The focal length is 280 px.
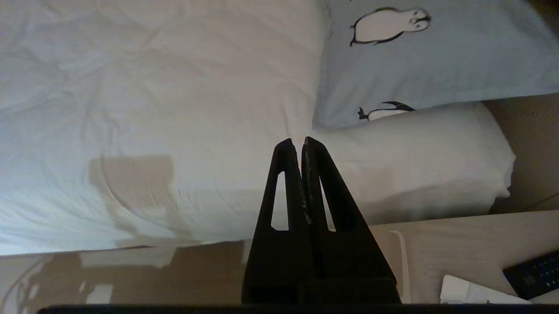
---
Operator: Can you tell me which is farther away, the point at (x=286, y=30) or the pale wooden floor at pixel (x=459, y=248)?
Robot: the point at (x=286, y=30)
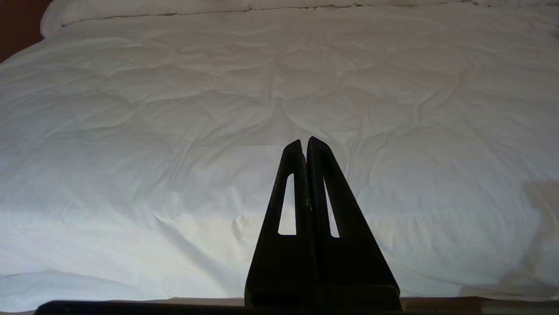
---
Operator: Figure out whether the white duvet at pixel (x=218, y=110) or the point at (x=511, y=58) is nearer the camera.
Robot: the white duvet at pixel (x=218, y=110)
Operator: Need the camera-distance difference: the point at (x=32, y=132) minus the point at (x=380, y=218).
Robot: 12.0 centimeters
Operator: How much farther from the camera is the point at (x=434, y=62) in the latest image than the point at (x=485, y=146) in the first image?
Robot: 25.2 centimeters
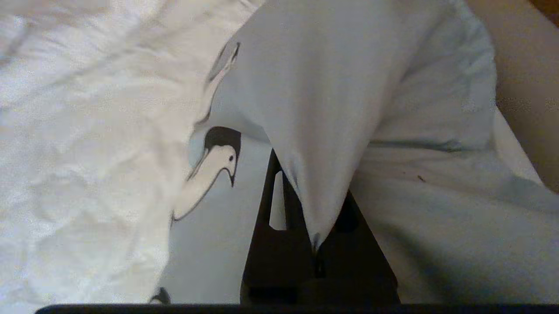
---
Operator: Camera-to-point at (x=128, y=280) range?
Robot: 52.3 centimeters
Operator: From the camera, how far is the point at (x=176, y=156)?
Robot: 63.2 centimeters
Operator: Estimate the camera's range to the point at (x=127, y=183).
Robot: 64.0 centimeters
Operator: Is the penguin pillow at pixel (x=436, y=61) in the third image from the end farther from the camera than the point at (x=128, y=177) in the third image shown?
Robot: no
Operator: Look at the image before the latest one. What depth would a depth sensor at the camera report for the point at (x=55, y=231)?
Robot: 45.7 centimeters
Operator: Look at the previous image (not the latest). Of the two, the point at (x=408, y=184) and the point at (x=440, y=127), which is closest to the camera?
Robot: the point at (x=408, y=184)
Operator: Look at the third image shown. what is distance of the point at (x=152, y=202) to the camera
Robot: 59.1 centimeters
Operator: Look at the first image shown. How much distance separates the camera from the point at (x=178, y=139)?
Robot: 48.4 centimeters
